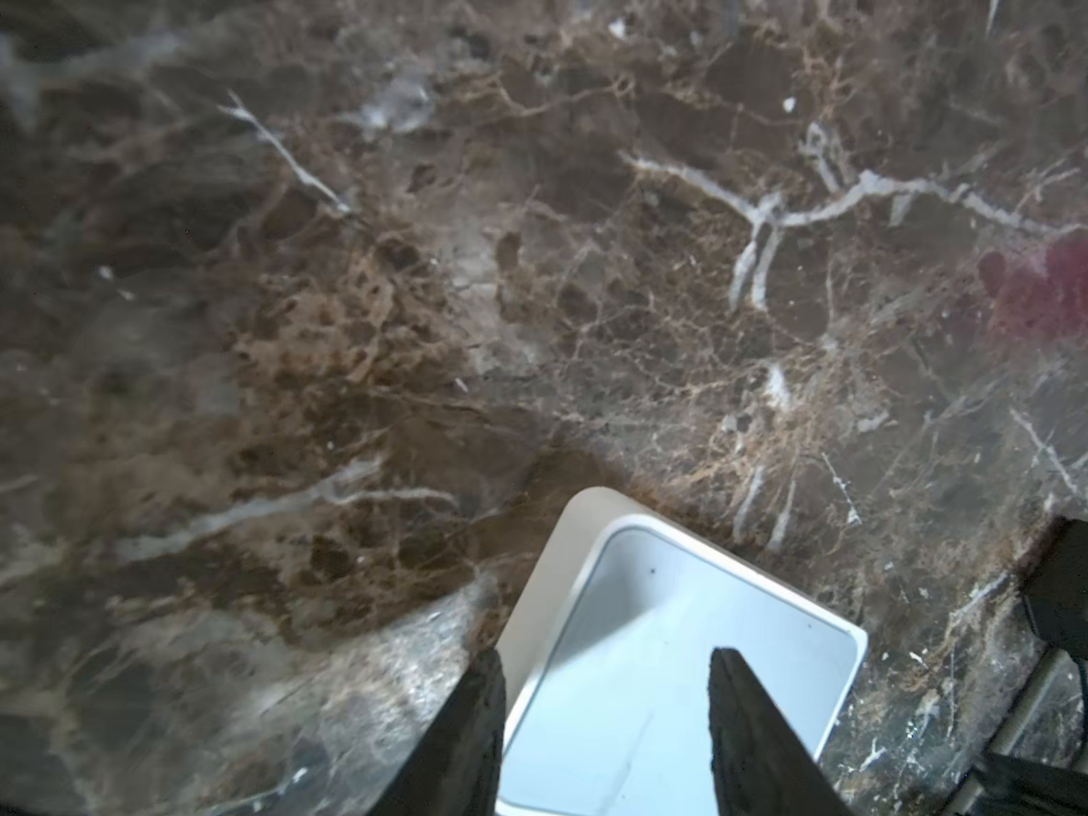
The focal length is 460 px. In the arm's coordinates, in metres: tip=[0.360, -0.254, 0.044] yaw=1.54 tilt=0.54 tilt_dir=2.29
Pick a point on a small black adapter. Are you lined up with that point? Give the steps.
Small black adapter: at (1082, 587)
Where the gripper would land: (586, 658)
Error right in the image: about 0.251 m
Error up in the image: about -0.037 m (measured parallel to the ground, though from here the point appears above the landing spot)
Image right, in the arm's axes = (cos(yaw), sin(yaw)) = (cos(1.54), sin(1.54)) = (0.031, 1.000)
Image up, in the arm's axes = (-sin(yaw), cos(yaw)) = (-1.000, 0.031)
Move = error right * image right + error up * image up = 0.251 * (0.031, 1.000) + (-0.037) * (-1.000, 0.031) = (0.045, 0.250) m
Goal = tip + move = (0.360, -0.254) + (0.045, 0.250) = (0.405, -0.004) m
Length of the move = sqrt(0.045^2 + 0.250^2) = 0.254 m
Lined up (within 0.02 m)? 0.254 >= 0.02, so no
